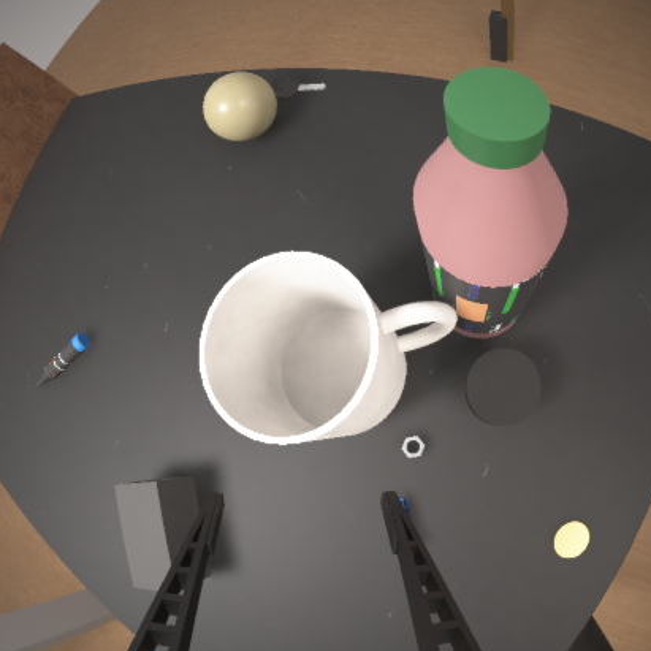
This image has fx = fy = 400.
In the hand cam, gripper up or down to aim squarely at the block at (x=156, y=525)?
Down.

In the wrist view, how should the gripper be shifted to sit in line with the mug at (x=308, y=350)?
0.5 cm right; 0.1 cm up.

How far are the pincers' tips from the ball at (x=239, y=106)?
~30.0 cm.

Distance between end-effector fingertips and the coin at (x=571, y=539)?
~19.3 cm.

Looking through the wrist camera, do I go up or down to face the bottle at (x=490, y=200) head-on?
Up.

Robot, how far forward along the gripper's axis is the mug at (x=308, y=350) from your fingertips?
~15.4 cm.

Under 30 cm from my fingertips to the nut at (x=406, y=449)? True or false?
True.

